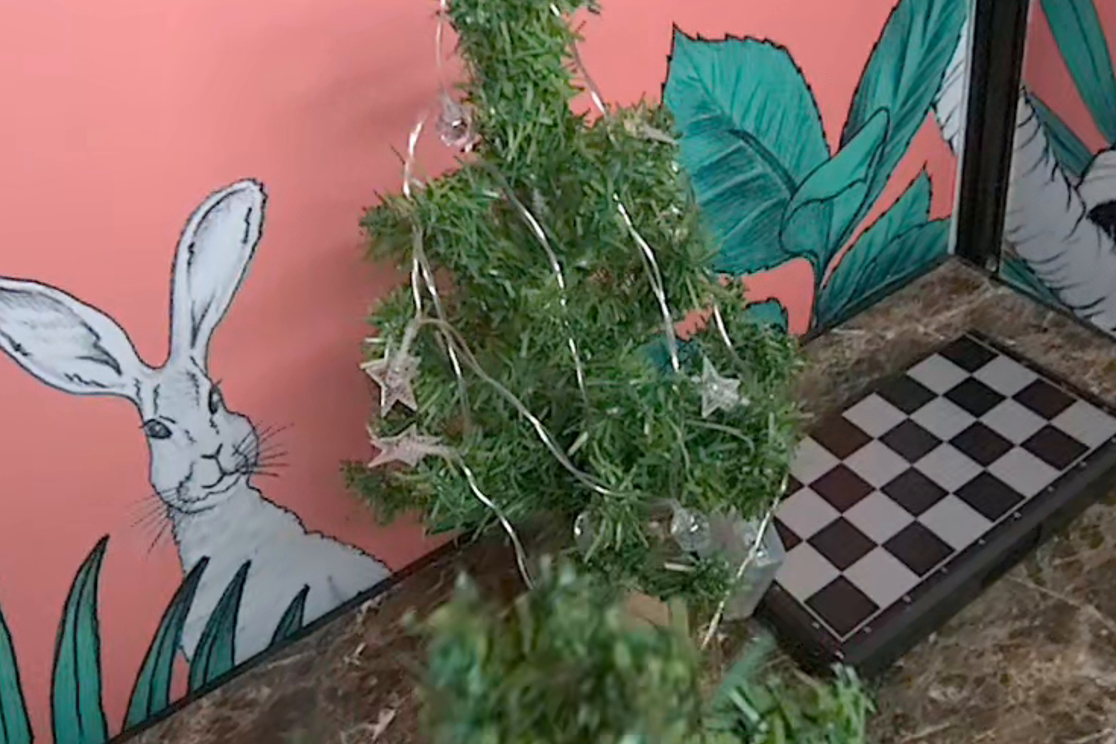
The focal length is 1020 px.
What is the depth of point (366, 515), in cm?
69.8
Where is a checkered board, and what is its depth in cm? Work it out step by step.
Pixel: (969, 451)
Opposite edges: (856, 401), (995, 575)
Size in pixels = √((995 - 856)² + (575 - 401)²) = 223 px
Real size ≈ 14.8 cm
Distance = focal length · real size / size in pixels = 1020 · 14.8 / 223 = 67.7 cm
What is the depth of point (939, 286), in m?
0.867
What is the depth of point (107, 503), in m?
0.592
